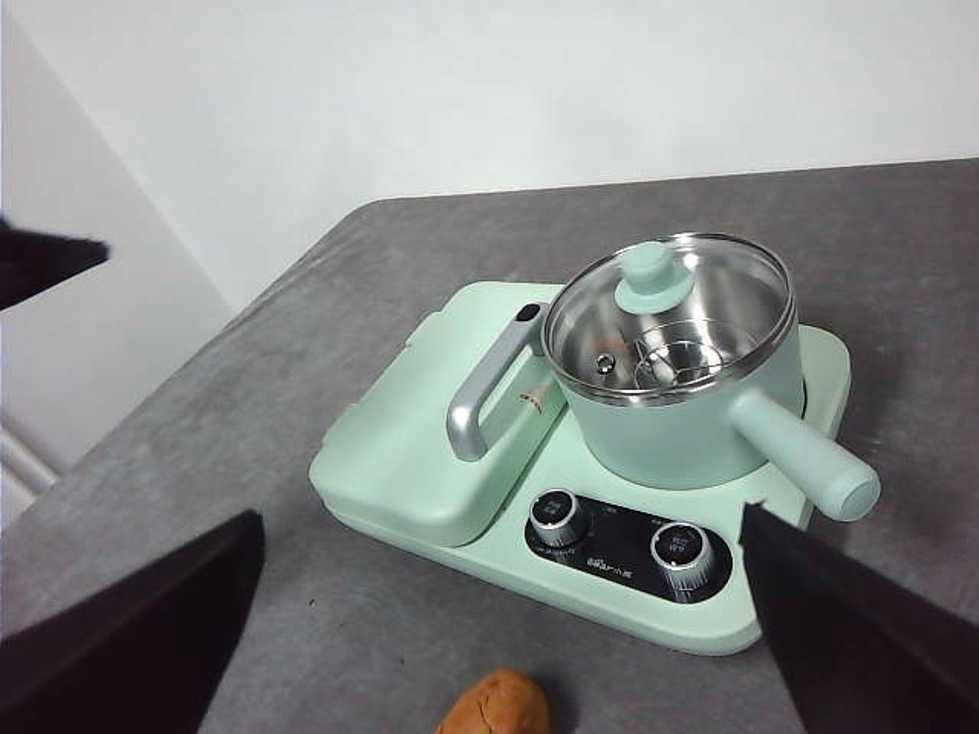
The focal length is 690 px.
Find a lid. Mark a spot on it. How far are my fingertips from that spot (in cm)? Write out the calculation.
Where the fingertips would meet: at (507, 530), depth ≈ 12.3 cm
Lid: at (667, 320), depth ≈ 42.8 cm
Ahead = object depth - fingertip depth = 42.8 - 12.3 = 30.5 cm
Right of the fingertips ≈ 10.2 cm
Down from the fingertips ≈ -5.7 cm
Distance = √(ahead² + right² + down²) = √(30.5² + 10.2² + (-5.7)²) = 32.7 cm
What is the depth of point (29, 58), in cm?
120.8
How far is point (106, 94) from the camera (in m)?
1.276
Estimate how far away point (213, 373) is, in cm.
89.3
